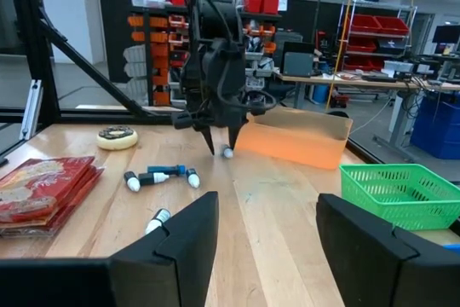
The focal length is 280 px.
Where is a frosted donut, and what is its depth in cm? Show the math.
Pixel: (117, 136)
Opposite edges: (97, 138), (137, 138)
Size in pixels = 137 − 97 = 40 px
True size ≈ 7.9 cm
Distance = focal length × true size / size in pixels = 280 × 7.9 / 40 = 55.3 cm
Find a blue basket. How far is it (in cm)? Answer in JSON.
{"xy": [458, 110], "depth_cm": 266.3}
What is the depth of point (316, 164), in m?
0.560
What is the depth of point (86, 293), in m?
0.036
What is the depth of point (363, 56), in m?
4.531
